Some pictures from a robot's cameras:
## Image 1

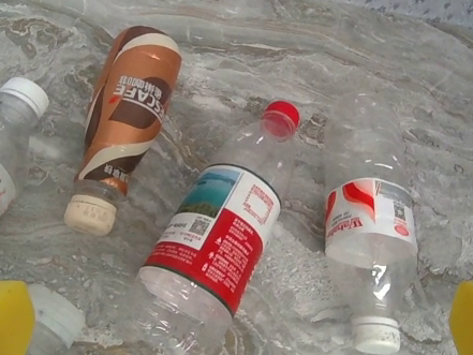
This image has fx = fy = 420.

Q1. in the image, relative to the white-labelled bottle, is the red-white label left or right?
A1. left

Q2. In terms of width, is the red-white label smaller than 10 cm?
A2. Yes

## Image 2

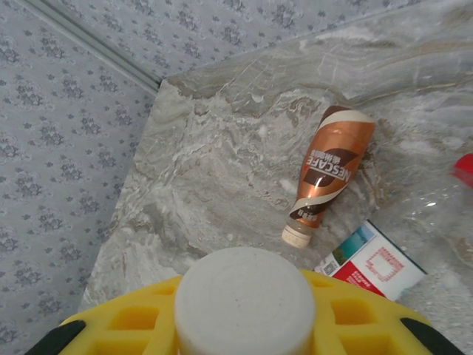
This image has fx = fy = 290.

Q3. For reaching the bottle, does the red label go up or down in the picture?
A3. up

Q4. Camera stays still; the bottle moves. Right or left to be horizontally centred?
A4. left

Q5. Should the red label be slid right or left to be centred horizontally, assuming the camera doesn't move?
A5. left

